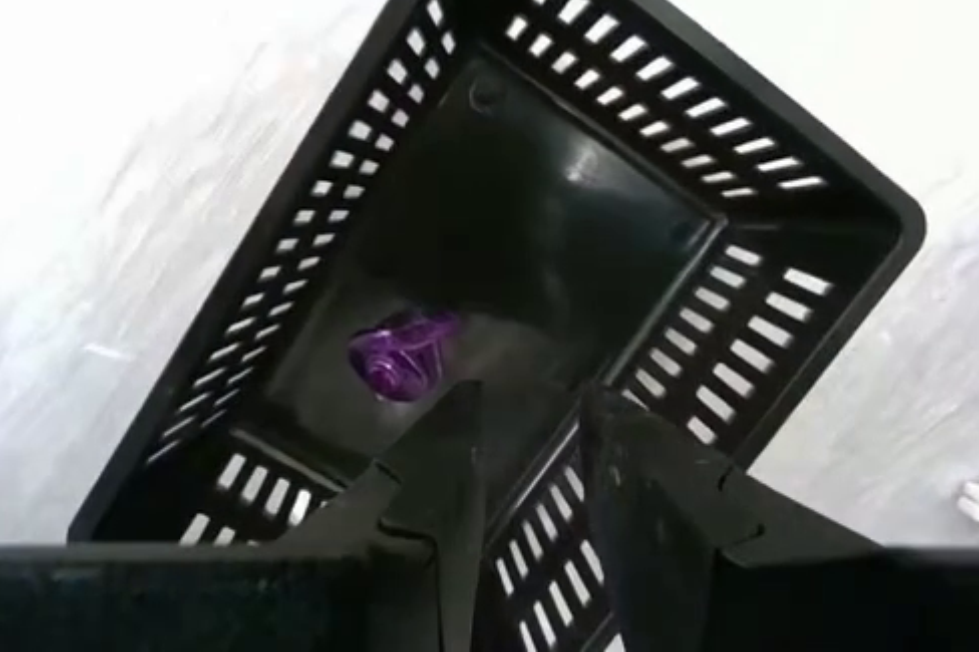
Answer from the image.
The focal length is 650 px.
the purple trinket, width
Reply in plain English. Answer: Something like 2.6 centimetres.
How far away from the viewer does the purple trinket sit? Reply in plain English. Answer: Estimated at 17.6 centimetres.
